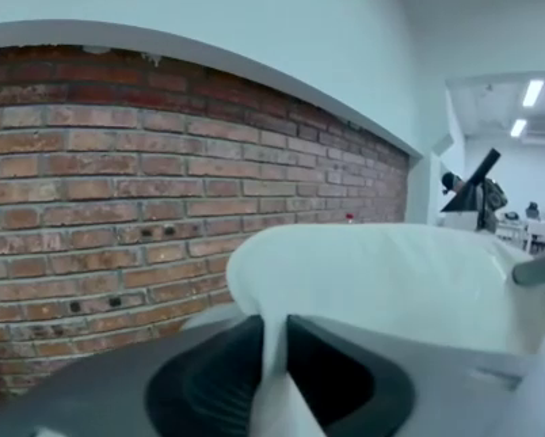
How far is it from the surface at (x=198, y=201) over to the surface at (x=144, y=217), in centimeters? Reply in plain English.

As the crow flies, the surface at (x=198, y=201) to the surface at (x=144, y=217) is 15.5 cm.

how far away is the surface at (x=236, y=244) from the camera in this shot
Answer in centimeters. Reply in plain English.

From the viewpoint of this photo, the surface at (x=236, y=244) is 65.6 cm away.

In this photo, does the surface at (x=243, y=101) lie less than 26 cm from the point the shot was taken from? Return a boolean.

false

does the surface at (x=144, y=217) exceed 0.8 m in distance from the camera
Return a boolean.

false

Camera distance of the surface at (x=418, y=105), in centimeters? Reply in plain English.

Seen from the camera, the surface at (x=418, y=105) lies at a depth of 135.5 cm.

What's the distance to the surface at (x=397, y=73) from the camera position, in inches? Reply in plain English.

The z-distance from the camera to the surface at (x=397, y=73) is 41.6 in.

